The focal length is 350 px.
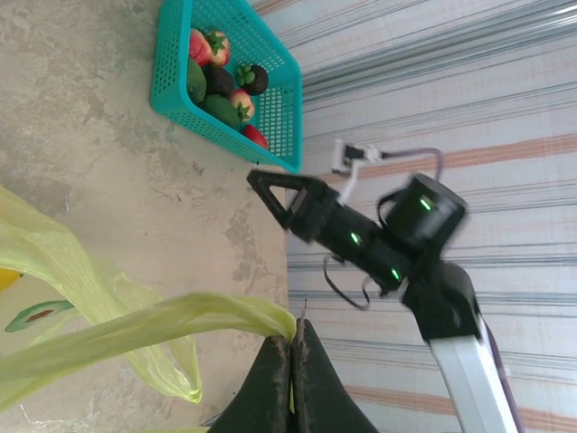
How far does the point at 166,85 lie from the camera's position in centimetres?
50.4

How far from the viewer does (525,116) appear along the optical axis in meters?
0.72

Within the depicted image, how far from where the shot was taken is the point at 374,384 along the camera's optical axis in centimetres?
81.9

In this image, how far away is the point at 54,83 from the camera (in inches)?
16.41

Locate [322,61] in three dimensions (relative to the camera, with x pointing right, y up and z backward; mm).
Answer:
(83, 381, -862)

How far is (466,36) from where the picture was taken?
759 mm

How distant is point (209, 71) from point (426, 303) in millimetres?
517

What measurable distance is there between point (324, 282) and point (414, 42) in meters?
0.60

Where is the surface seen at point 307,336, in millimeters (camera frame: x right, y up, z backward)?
(4, -28, -83)

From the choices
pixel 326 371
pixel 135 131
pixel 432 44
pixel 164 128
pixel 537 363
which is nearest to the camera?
pixel 326 371

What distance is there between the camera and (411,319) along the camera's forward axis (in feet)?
2.61

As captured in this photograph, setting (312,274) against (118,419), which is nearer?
(118,419)

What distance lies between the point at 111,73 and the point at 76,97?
0.235ft

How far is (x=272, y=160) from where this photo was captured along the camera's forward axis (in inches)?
25.80

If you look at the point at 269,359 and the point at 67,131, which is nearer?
the point at 269,359

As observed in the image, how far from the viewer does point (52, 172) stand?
40.6cm

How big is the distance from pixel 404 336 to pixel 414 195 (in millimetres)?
540
